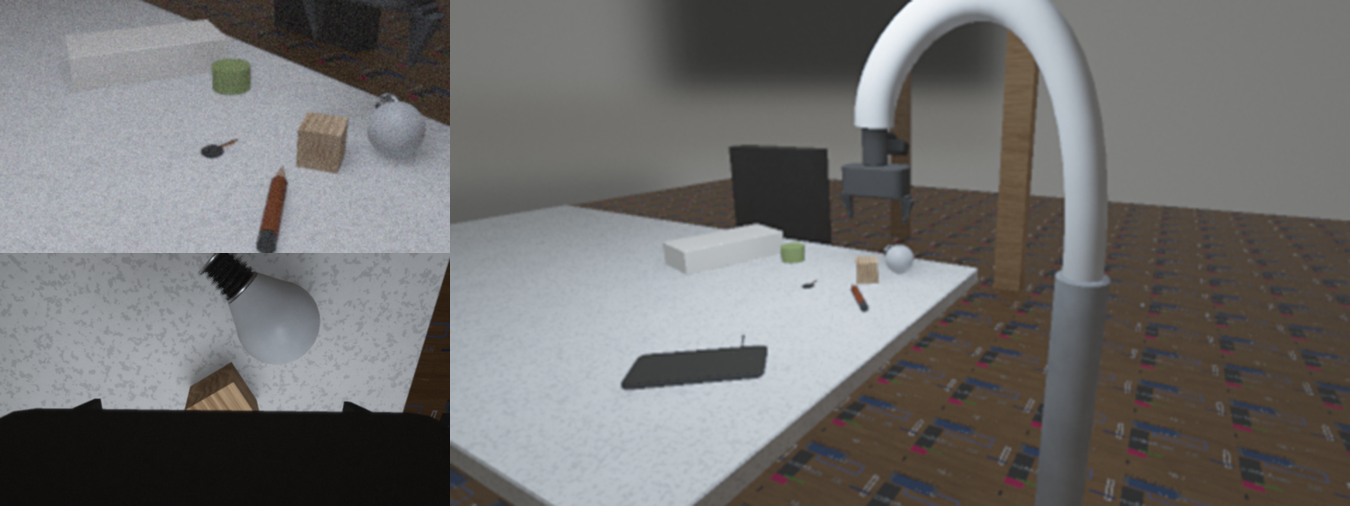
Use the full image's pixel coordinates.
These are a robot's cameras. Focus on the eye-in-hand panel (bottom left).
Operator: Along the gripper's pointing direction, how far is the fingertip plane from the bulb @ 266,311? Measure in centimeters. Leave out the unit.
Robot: 5.3
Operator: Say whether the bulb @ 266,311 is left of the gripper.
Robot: no
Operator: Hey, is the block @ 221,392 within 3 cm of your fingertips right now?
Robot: no
